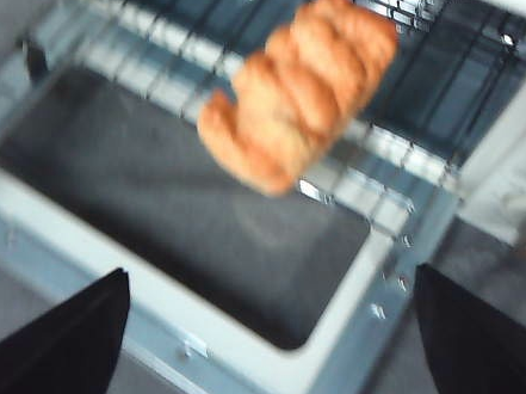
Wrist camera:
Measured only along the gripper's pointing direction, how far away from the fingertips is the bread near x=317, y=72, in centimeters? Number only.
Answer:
14.1
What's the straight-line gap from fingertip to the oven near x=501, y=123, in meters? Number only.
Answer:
0.135
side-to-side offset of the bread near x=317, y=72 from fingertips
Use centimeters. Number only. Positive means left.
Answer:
-2.1
